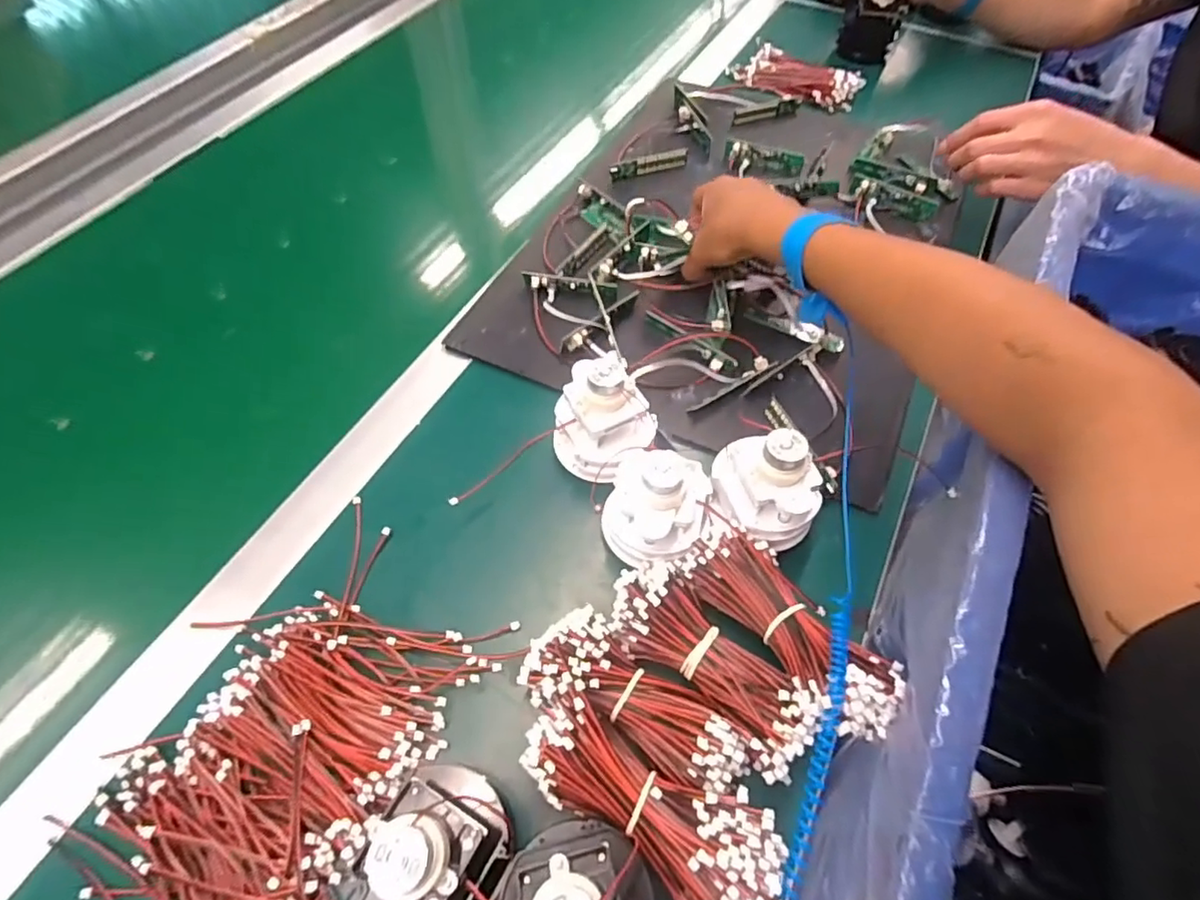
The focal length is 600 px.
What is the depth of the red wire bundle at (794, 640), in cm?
33.8
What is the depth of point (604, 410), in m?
0.376
